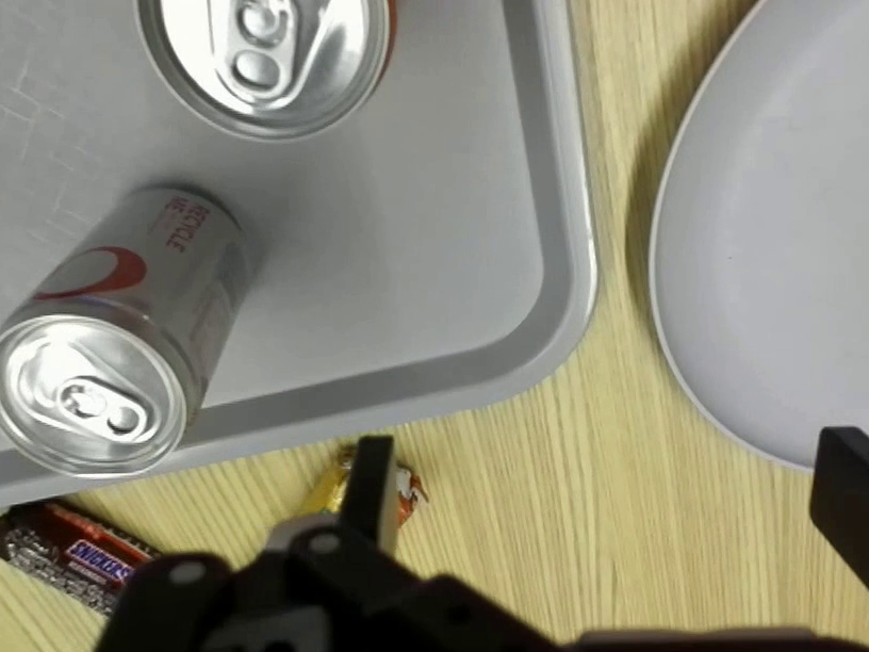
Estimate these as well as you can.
| breadth of the upright silver Coke can at pixel (121, 288) | 56mm |
| larger camera distance the upright orange can at pixel (266, 64) or the upright silver Coke can at pixel (121, 288) | The upright silver Coke can |
| distance from the grey tray at pixel (410, 265) to the upright silver Coke can at pixel (121, 288) | 124mm |
